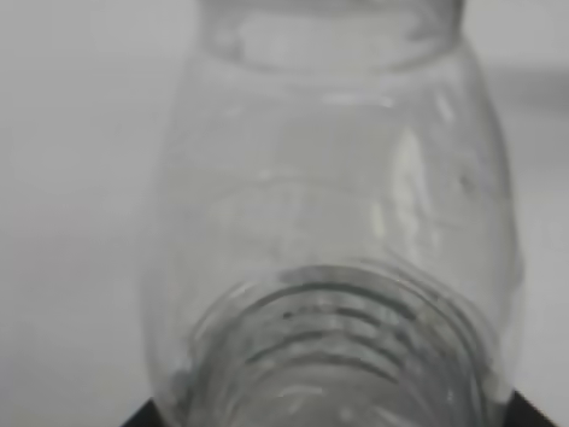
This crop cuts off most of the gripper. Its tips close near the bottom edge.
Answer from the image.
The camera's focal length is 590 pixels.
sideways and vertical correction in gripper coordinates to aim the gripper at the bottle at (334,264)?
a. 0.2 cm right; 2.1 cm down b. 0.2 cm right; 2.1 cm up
a
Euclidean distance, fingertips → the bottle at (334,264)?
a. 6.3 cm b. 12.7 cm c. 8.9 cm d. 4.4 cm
b
